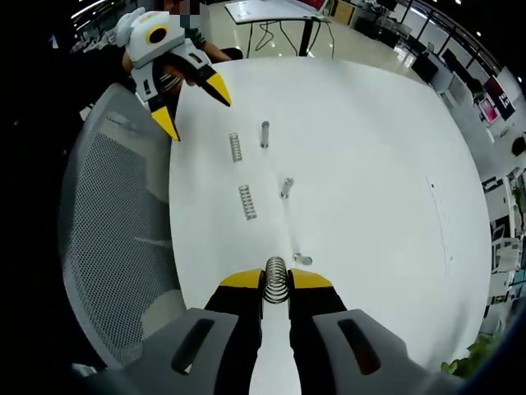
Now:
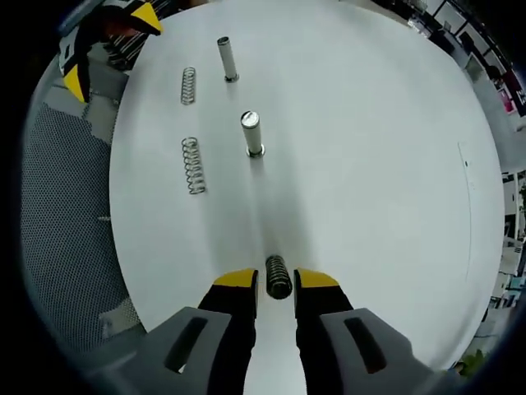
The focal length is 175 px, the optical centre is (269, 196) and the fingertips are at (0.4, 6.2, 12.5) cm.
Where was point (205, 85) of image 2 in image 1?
[247, 149]
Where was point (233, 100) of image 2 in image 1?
[267, 160]
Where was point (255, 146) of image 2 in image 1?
[284, 190]
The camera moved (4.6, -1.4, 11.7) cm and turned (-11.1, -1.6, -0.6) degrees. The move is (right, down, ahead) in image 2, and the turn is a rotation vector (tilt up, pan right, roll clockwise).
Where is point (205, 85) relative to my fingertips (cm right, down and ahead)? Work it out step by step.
Same point in image 1: (247, 149)
Lens distortion: too large to triangulate
Depth ≈ 16.3 cm
Right of the camera ≈ -7.5 cm
Down from the camera ≈ -12.7 cm
Offset = (right, down, depth) - fingertips = (-7.5, -12.7, 16.3) - (0.4, 6.2, 12.5) = (-7.9, -18.9, 3.8) cm
Between the fingers? no
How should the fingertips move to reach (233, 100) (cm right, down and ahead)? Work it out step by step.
Same point in image 1: (267, 160)
Lens distortion: too large to triangulate
Depth ≈ 16.1 cm
Right of the camera ≈ -3.8 cm
Down from the camera ≈ -10.0 cm
Offset = (right, down, depth) - fingertips = (-3.8, -10.0, 16.1) - (0.4, 6.2, 12.5) = (-4.2, -16.2, 3.6) cm
Between the fingers? no
